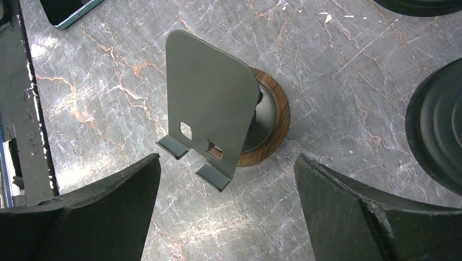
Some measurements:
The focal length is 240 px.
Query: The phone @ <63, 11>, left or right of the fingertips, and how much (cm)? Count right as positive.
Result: -20.0
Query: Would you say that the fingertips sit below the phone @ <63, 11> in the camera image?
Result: yes
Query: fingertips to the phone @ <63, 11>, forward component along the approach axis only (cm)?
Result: 21.0
